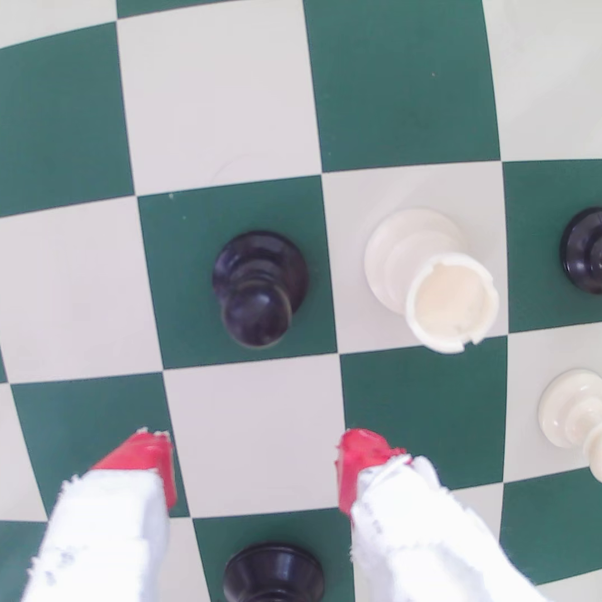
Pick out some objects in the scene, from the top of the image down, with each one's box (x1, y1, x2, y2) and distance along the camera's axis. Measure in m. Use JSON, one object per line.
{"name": "white chess pawn", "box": [364, 208, 499, 353], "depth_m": 0.117}
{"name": "black chess pawn", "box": [212, 231, 309, 348], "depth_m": 0.118}

